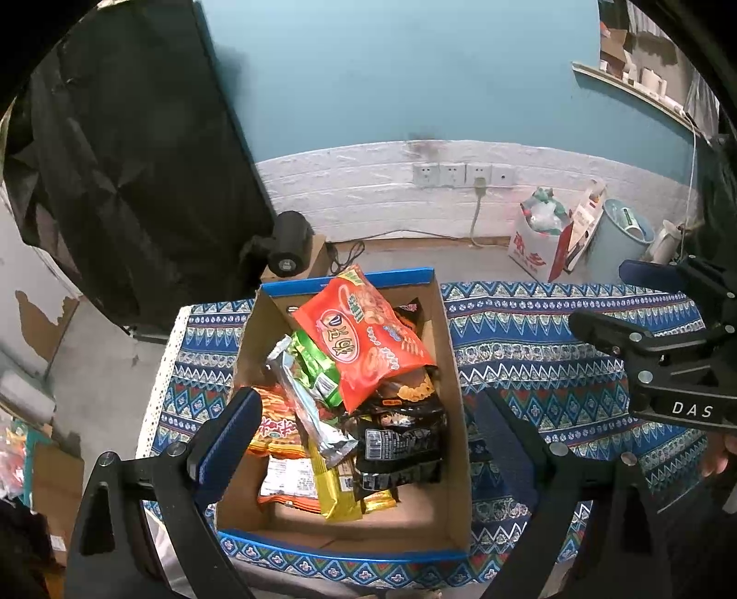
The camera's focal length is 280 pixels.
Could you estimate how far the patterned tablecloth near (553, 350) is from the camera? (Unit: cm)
34.6 centimeters
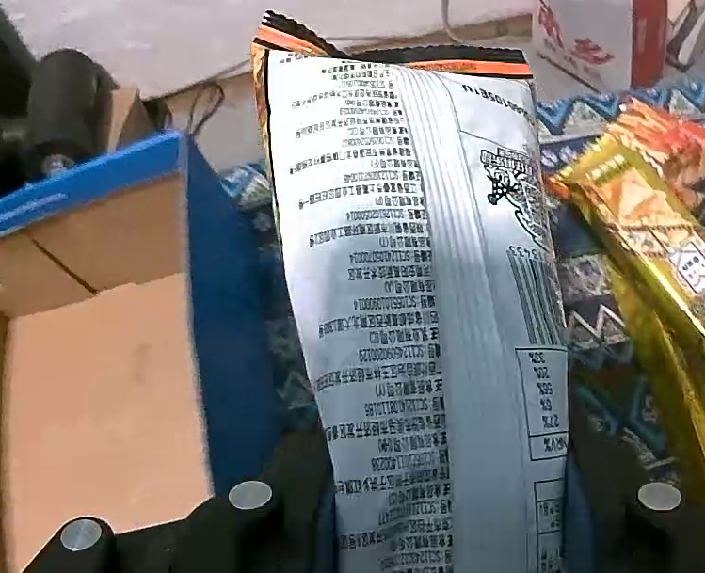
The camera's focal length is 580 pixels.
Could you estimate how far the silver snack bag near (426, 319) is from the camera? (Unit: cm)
9.5 centimeters
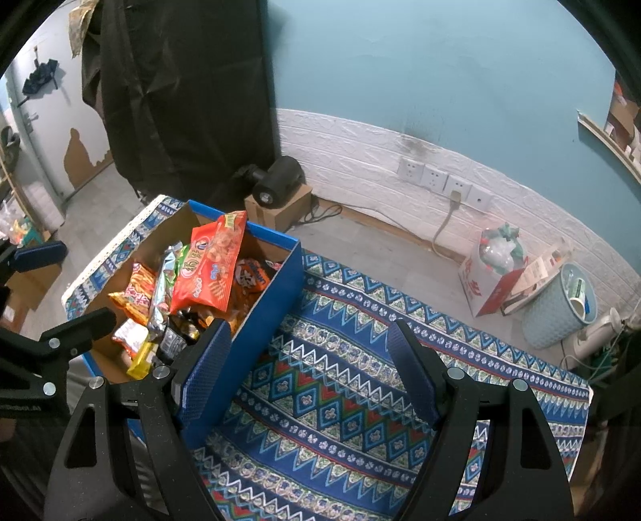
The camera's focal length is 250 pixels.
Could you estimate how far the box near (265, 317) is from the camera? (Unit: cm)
28.5 centimeters
